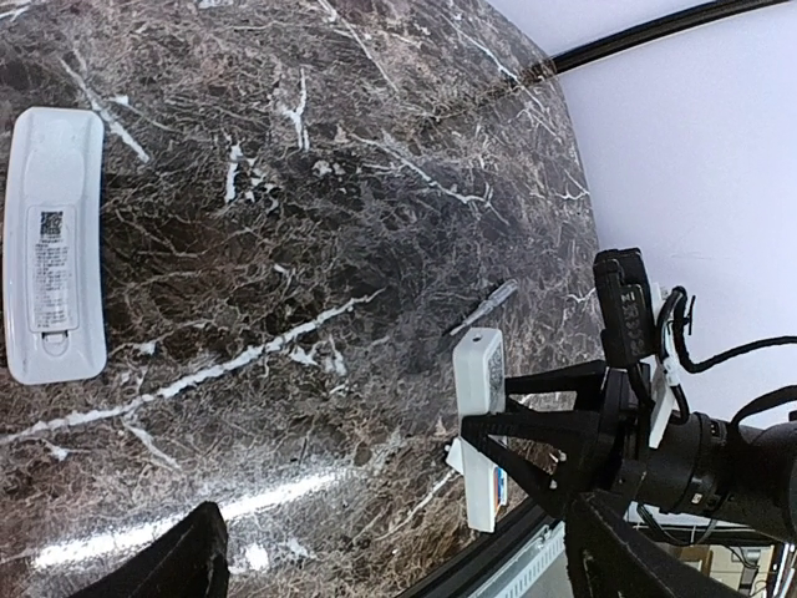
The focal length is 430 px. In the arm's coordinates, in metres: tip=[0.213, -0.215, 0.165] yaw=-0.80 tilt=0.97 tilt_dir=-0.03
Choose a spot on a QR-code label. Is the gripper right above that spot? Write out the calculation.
QR-code label: at (51, 221)
Where the gripper would land: (184, 445)
Error right in the image: about -0.080 m
Error up in the image: about 0.100 m
Image right, in the arm's axes = (cos(yaw), sin(yaw)) = (cos(-0.80), sin(-0.80)) = (0.697, -0.717)
Image up, in the arm's axes = (-sin(yaw), cos(yaw)) = (0.717, 0.697)
Move = error right * image right + error up * image up = -0.080 * (0.697, -0.717) + 0.100 * (0.717, 0.697) = (0.016, 0.127) m
Target = tip + move = (0.213, -0.215) + (0.016, 0.127) = (0.229, -0.088) m
Length of the move = sqrt(0.016^2 + 0.127^2) = 0.128 m
Lined up (within 0.02 m)? 0.128 >= 0.02, so no
